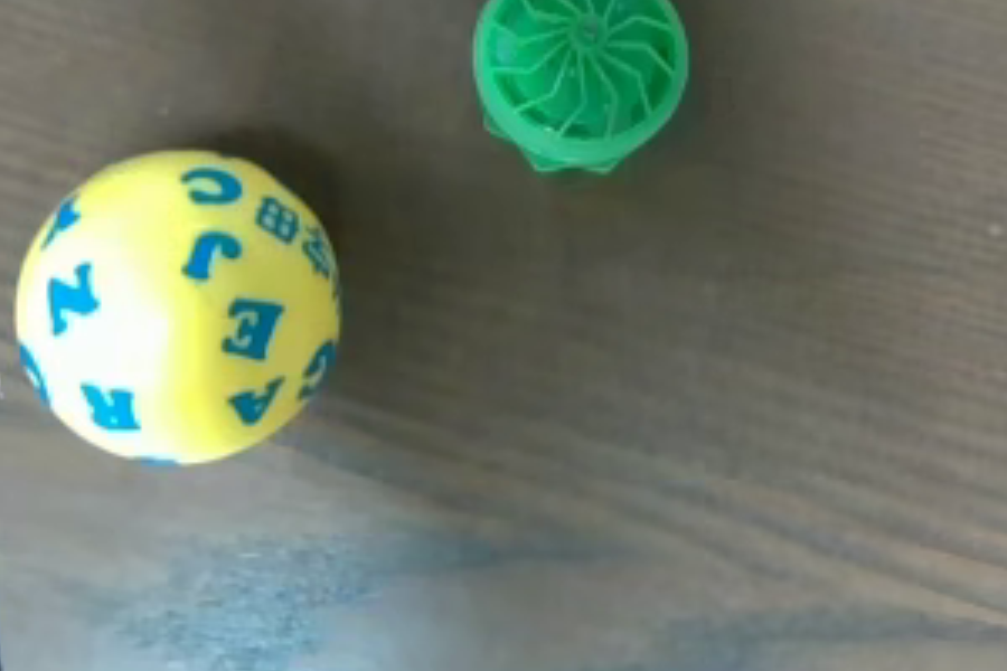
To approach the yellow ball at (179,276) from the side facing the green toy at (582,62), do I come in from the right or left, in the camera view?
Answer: Right.
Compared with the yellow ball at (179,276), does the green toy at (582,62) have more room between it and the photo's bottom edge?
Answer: Yes.
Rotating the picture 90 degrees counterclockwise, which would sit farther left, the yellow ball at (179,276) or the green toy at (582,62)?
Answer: The green toy.
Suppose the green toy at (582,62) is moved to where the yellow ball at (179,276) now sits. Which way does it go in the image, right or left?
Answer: Left.
